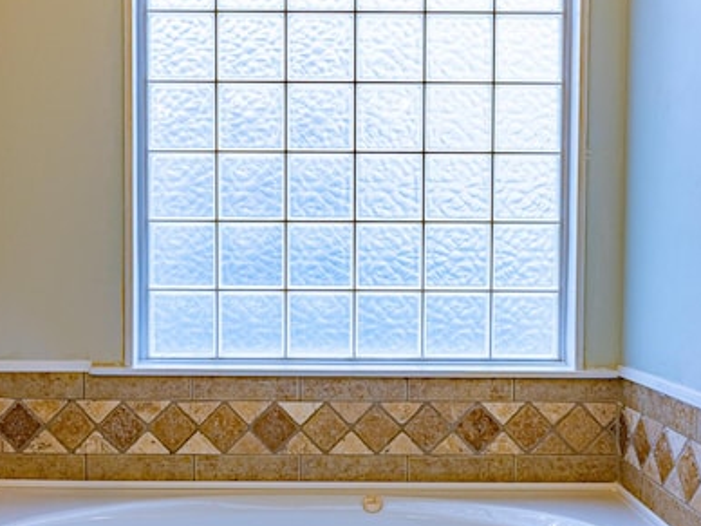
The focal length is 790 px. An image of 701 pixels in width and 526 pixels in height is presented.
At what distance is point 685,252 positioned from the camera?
1784 millimetres

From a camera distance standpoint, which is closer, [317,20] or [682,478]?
[682,478]

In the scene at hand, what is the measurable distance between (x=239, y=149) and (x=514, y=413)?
108 cm

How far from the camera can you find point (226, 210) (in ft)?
7.52

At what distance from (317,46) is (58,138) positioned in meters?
0.77

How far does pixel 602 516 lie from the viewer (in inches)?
77.7

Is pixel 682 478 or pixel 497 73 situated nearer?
pixel 682 478

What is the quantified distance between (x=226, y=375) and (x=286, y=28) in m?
1.01

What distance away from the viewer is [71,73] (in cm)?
218

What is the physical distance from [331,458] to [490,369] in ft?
1.66

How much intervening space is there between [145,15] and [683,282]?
161cm

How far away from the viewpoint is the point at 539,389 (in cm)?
217

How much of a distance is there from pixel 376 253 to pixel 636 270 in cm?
72

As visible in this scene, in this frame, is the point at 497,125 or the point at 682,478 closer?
the point at 682,478

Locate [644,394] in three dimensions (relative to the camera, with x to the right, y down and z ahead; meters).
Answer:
(0.76, 0.34, 2.01)

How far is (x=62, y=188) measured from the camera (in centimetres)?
218

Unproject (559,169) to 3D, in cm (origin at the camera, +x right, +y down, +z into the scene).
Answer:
(60, -27, 225)

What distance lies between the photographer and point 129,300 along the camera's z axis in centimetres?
218

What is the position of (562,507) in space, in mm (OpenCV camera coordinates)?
(560, 643, 2046)

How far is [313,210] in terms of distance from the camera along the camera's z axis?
2.28 metres

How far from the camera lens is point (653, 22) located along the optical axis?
1997 millimetres
